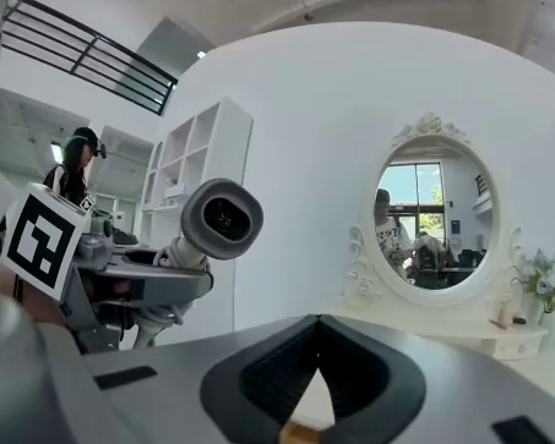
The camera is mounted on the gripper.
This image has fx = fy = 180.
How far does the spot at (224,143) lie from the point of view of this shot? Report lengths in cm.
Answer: 100.1 cm.
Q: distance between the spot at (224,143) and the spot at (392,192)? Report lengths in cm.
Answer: 89.2 cm.
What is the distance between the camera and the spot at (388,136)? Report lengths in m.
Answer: 0.618 m.
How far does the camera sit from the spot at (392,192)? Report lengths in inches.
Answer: 23.9 in.
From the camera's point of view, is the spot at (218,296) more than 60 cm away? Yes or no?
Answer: Yes.
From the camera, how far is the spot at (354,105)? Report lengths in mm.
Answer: 728 mm.
